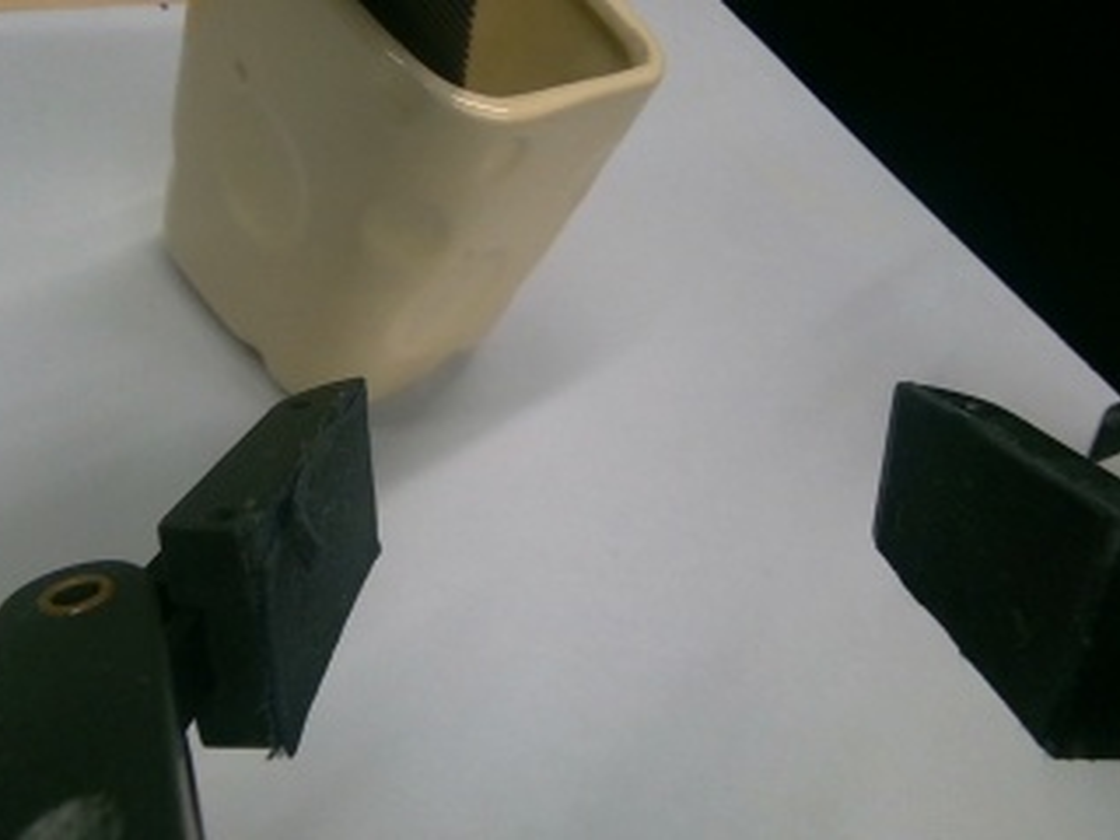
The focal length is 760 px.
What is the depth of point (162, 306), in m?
0.210
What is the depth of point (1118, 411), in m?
0.304
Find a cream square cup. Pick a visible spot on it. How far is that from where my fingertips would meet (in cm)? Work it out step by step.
Where the fingertips would meet: pixel (617, 433), depth ≈ 11.2 cm
Cream square cup: pixel (376, 183), depth ≈ 14.8 cm
Forward = object depth - fingertip depth = 14.8 - 11.2 = 3.6 cm
Right of the fingertips ≈ -4.4 cm
Down from the fingertips ≈ -4.8 cm
Straight-line distance = √(forward² + right² + down²) = √(3.6² + (-4.4)² + (-4.8)²) = 7.4 cm
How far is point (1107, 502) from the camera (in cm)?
6.9
